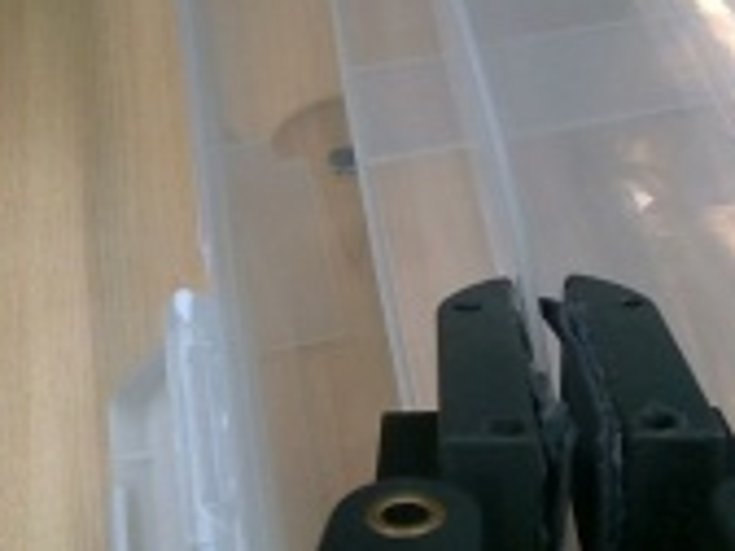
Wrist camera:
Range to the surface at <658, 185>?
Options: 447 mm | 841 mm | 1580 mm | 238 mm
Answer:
238 mm
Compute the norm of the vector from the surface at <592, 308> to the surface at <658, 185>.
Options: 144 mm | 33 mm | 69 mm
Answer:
144 mm
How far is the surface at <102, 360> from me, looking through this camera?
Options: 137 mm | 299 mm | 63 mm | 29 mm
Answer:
299 mm
